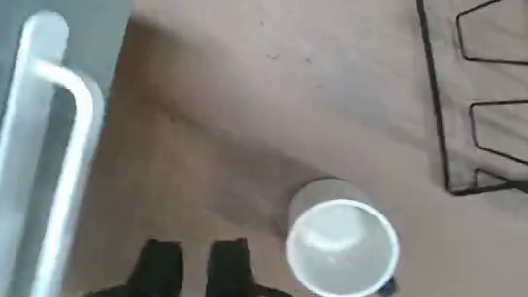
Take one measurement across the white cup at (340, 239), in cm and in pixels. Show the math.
Actual span ~ 9.4 cm
Edge pixels: (287, 239), (398, 239)
Apparent span = 398 - 287 = 111 px
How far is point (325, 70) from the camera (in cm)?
38.8
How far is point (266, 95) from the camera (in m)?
0.402
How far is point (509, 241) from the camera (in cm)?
38.9
